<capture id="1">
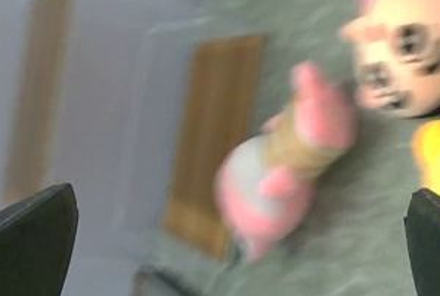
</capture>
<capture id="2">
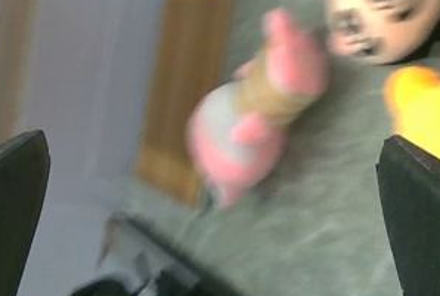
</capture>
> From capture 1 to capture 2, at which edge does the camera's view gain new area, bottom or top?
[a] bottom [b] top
a
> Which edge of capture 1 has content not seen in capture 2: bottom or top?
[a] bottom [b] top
b
